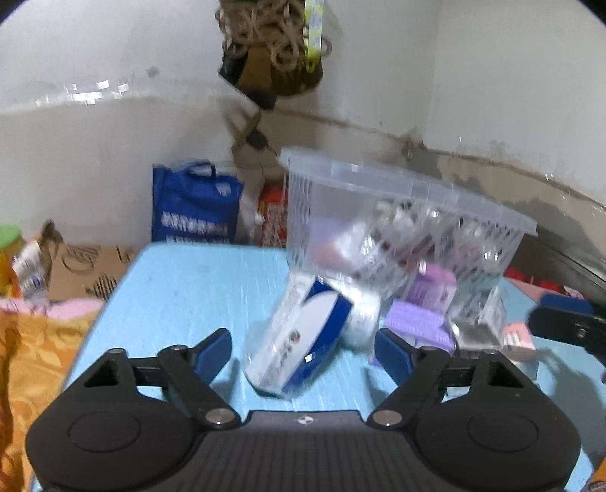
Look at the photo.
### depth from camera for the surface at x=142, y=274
255 mm

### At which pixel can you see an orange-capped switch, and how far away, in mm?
no orange-capped switch in view

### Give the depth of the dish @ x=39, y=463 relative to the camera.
no dish in this image

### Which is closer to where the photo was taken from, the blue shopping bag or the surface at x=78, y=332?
the surface at x=78, y=332

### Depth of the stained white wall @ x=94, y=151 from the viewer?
587 mm

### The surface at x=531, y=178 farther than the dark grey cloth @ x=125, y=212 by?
not in view

